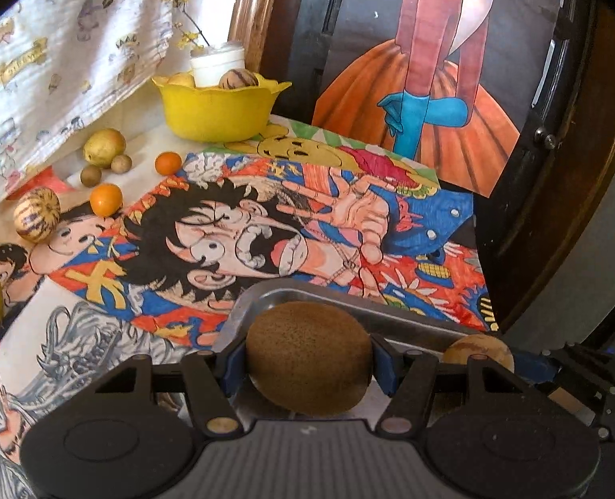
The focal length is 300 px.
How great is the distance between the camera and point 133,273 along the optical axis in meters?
0.196

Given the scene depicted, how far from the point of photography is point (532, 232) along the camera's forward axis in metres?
0.721

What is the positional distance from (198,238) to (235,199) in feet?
0.267

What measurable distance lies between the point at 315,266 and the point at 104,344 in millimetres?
172

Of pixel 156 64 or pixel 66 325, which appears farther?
pixel 156 64

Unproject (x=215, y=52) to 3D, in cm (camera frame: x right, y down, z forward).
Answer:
(-12.9, -27.9, 33.4)

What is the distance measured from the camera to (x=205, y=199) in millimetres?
297

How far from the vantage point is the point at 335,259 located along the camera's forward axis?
0.259 m

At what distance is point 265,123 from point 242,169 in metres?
0.147

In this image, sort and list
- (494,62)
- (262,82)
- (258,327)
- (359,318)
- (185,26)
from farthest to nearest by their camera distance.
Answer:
(494,62) → (262,82) → (185,26) → (359,318) → (258,327)

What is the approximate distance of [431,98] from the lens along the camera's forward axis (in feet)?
2.181

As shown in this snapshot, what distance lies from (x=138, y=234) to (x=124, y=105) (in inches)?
10.24

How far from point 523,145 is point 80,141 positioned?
1039 millimetres

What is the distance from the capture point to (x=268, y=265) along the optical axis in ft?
0.778

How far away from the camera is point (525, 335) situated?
64.5 centimetres

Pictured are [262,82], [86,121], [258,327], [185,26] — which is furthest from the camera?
[262,82]

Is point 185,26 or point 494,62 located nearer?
point 185,26

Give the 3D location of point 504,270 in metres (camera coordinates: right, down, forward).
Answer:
(0.664, 0.063, 0.841)

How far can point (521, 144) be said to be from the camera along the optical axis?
26.80 inches

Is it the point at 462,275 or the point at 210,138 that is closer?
the point at 462,275

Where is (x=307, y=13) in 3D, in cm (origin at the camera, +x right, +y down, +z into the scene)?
(-0.1, -60.0, 57.4)

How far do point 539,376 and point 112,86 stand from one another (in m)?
0.518

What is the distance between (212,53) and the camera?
0.333 meters
